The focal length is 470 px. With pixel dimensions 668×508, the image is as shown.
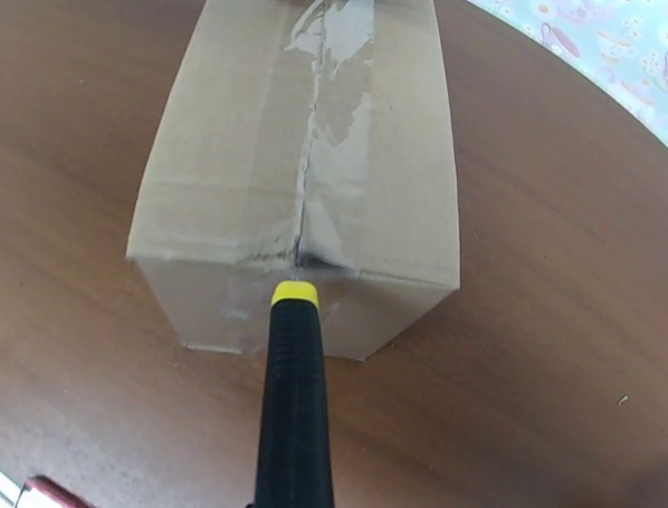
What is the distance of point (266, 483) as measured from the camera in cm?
7.4

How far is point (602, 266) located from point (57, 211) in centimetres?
49.8

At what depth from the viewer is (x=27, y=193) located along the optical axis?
33.0 cm

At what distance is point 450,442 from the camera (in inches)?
12.51

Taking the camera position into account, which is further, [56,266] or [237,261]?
[56,266]

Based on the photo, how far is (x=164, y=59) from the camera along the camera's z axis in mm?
406

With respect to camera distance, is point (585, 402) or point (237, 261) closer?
point (237, 261)

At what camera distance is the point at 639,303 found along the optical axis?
0.41 m

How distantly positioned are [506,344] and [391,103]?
0.23m

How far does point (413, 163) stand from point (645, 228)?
1.351 ft

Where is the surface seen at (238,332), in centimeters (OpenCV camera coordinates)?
(-5.4, 4.4, 26.0)

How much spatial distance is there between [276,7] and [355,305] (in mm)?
163

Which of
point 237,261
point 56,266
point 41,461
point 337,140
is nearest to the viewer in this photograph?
point 237,261

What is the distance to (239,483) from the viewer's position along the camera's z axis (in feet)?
0.92

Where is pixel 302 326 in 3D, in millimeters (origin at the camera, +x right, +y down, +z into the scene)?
(-8, 18, 118)

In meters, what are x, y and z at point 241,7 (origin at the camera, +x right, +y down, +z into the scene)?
(-0.046, -0.135, 0.224)

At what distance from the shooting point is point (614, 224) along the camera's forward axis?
435 mm

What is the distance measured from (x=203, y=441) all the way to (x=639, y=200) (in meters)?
0.52

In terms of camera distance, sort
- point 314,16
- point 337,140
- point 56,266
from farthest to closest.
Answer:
point 56,266 > point 314,16 > point 337,140

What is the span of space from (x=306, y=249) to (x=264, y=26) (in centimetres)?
12.7

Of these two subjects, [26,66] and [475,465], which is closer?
[475,465]

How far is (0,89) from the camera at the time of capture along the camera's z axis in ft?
1.20

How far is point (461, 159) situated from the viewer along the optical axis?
41.7 centimetres
